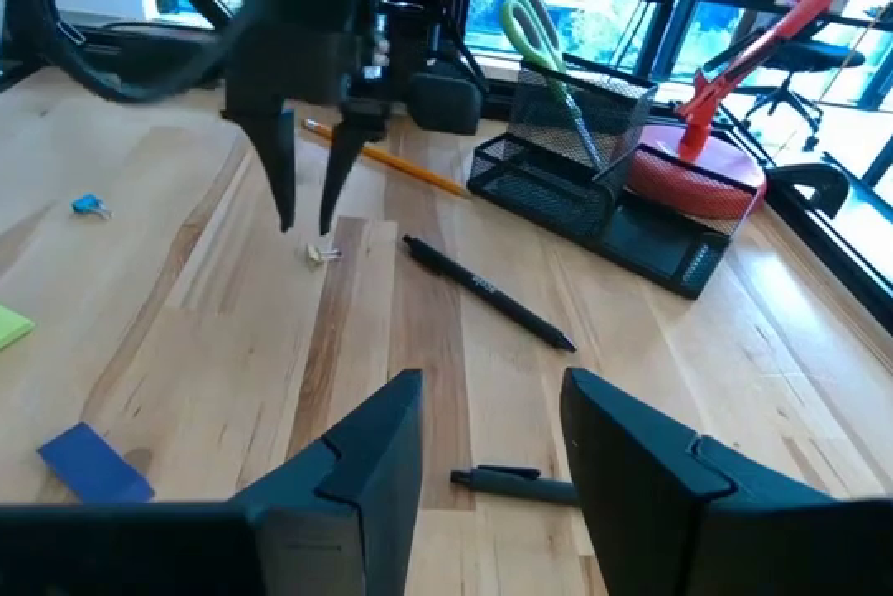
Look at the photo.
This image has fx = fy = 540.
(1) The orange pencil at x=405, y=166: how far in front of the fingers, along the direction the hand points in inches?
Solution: 15 inches
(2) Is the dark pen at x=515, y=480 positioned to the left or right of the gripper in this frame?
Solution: right
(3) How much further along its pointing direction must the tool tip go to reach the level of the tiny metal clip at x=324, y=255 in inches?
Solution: 10 inches
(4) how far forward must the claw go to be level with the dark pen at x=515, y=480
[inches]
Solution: 4 inches
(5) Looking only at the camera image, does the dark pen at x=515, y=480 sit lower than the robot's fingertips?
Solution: yes
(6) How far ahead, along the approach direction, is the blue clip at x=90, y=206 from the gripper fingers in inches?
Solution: 10 inches
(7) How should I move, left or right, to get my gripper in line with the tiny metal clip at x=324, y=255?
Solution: left
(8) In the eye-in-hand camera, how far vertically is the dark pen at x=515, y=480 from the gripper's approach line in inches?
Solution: 4 inches down
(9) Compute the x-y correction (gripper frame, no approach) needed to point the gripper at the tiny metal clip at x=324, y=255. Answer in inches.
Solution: 4 inches left / 2 inches down
